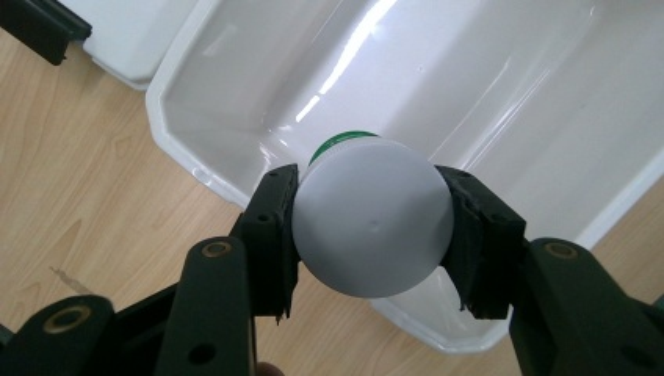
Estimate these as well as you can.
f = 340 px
Compared with point (x=307, y=193), is the white plastic bin at (x=212, y=86) farther from the camera?
A: No
B: Yes
Answer: B
Based on this photo, what's the distance between the white plastic bin at (x=212, y=86) and point (x=628, y=187)?
A: 19 centimetres
B: 40 centimetres
C: 9 centimetres
Answer: A
Find the distance between point (x=346, y=323) and the camera.
A: 50 centimetres
B: 9 centimetres
C: 28 centimetres
D: 16 centimetres
Answer: C
Between point (x=575, y=138) and point (x=140, y=49), what's the distance?
A: 15 centimetres
B: 27 centimetres
Answer: B
Estimate the camera's range to point (x=628, y=187).
A: 13 centimetres
B: 4 centimetres
C: 23 centimetres
D: 7 centimetres
Answer: A
Point (x=296, y=65) vs point (x=575, y=138): is the first one nearer the camera?
A: Yes
B: No
Answer: B
